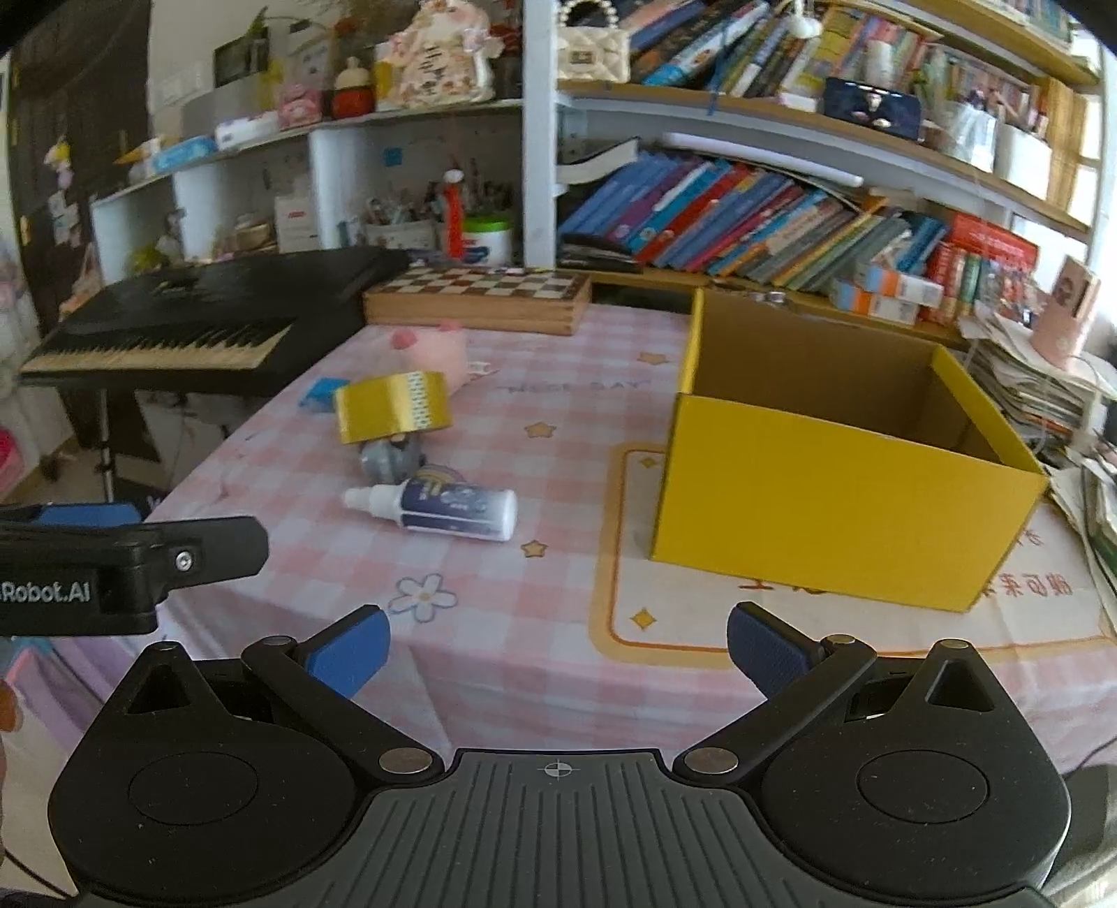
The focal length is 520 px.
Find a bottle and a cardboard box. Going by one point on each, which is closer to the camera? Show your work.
Bottle: pixel (424, 506), depth ≈ 31.8 cm
Cardboard box: pixel (839, 458), depth ≈ 24.4 cm
Comparison: 24.4 < 31.8
Closer: cardboard box
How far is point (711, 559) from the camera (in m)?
0.310
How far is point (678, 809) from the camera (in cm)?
4.8
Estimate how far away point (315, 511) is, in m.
0.351
